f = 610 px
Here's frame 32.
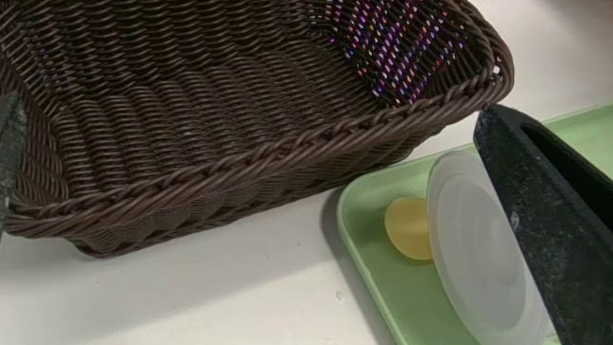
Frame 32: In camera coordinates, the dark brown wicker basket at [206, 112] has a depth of 43.2 cm.
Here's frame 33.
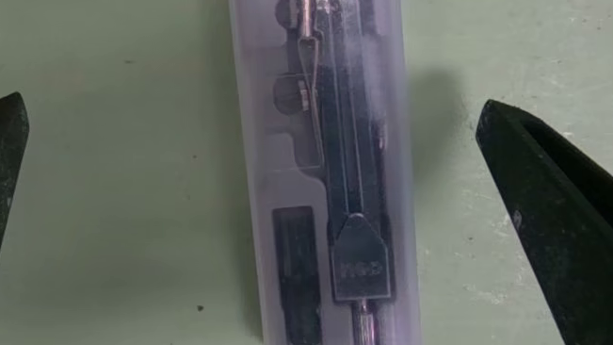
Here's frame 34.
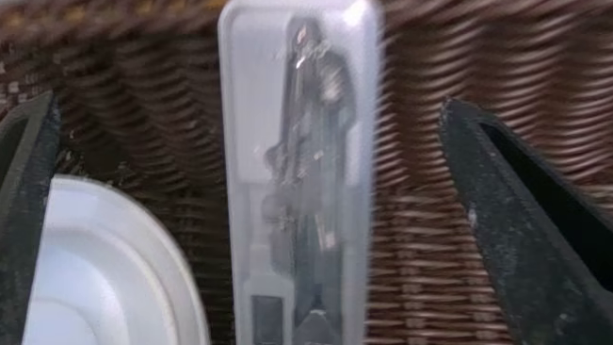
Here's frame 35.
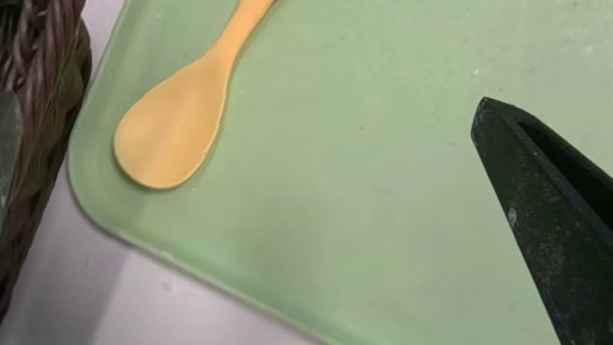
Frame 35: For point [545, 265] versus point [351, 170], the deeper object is point [351, 170].
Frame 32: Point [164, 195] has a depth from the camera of 28.5 cm.
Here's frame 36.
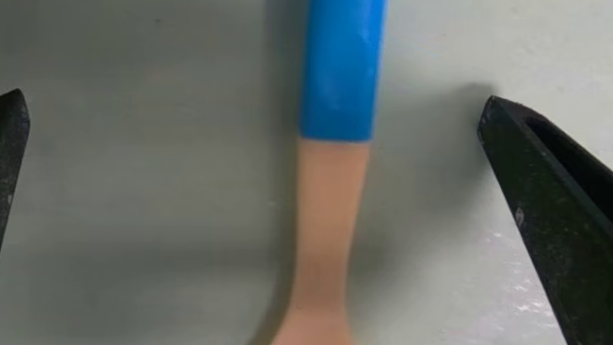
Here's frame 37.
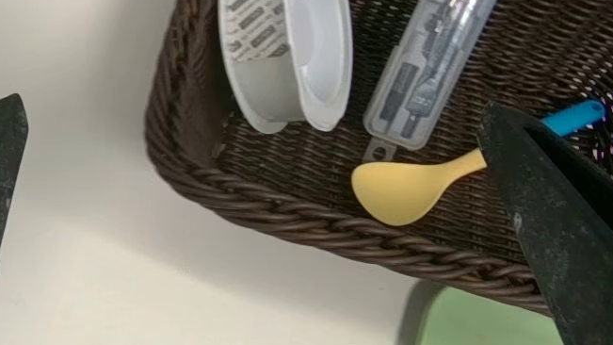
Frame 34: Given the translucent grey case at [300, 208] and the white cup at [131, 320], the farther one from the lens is the white cup.
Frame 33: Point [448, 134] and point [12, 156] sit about 9.6 cm from each other.
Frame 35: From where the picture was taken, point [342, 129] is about 25.4 cm away.
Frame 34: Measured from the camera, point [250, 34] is 13.5 cm away.
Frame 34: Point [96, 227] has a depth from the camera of 17.7 cm.
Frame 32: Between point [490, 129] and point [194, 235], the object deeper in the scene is point [194, 235].
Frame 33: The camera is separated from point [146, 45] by 13.8 cm.
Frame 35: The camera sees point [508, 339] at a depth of 24.5 cm.
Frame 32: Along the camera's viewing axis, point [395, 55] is 42.8 cm out.
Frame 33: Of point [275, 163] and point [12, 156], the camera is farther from point [275, 163].
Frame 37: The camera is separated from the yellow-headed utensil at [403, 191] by 37.8 cm.
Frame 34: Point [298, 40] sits 13.6 cm from the camera.
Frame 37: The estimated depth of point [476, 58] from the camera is 42.0 cm.
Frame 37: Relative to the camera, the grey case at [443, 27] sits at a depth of 33.5 cm.
